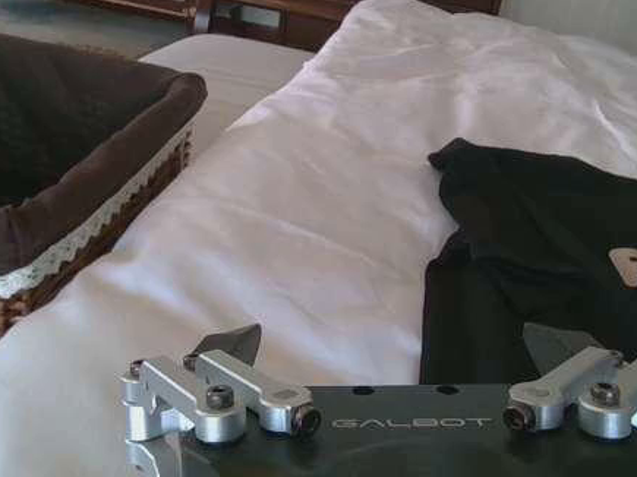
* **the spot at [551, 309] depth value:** 36.5 cm
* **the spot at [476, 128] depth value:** 66.6 cm
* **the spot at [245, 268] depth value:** 32.6 cm
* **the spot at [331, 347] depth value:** 29.9 cm
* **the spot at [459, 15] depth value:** 140.2 cm
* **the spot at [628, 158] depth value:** 65.2 cm
